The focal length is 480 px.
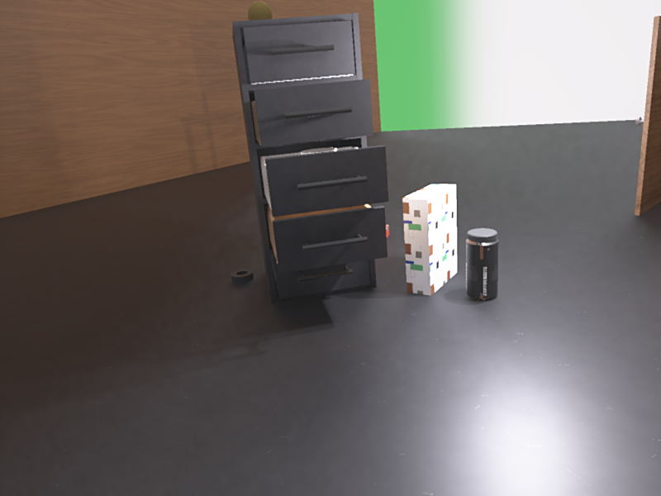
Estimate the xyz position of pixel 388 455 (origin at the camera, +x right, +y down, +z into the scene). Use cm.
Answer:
(7.8, 27.8, 65.0)

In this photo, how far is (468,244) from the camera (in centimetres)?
106.3

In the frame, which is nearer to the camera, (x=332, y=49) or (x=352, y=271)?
(x=332, y=49)

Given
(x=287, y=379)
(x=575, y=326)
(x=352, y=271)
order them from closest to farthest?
(x=287, y=379) → (x=575, y=326) → (x=352, y=271)

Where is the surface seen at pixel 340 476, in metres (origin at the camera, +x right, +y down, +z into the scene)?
(0.012, 0.293, 0.621)

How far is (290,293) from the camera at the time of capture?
1.164 meters

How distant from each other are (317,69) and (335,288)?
1.660 feet

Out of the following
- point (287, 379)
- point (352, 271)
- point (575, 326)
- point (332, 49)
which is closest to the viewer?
point (287, 379)

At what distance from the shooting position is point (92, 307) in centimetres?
125.7

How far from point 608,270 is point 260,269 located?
0.916m

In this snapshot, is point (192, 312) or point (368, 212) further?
point (192, 312)

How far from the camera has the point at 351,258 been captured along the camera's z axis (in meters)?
0.991

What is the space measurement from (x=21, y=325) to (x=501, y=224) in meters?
1.445

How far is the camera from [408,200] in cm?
109.3

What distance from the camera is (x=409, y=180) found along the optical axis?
260.3 centimetres

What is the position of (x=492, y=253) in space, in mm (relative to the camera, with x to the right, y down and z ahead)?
(352, 12, 1048)

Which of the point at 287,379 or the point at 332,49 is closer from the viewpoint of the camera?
the point at 287,379

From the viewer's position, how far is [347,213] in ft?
3.160

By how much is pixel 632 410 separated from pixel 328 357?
0.487 m

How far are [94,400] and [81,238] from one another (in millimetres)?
1365

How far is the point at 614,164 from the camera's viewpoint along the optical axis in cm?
249.6

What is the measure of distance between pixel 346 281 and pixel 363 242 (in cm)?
24.9

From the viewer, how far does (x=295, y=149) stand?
1.326m
